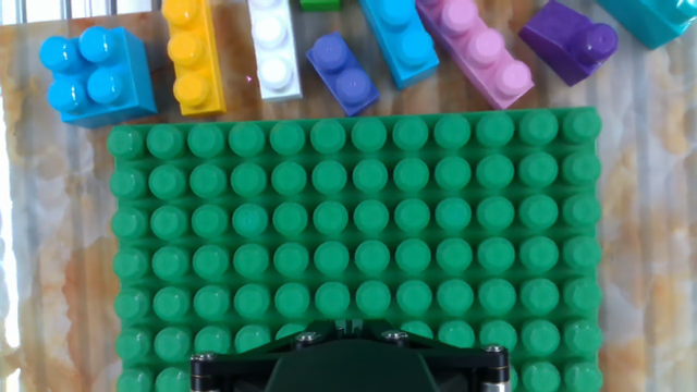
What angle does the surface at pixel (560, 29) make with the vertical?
Approximately 62°.
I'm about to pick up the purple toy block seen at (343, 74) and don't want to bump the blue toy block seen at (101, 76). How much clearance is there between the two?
Approximately 13.2 centimetres.
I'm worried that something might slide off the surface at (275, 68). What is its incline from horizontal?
Approximately 9°.
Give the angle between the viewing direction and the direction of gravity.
Approximately 2°.
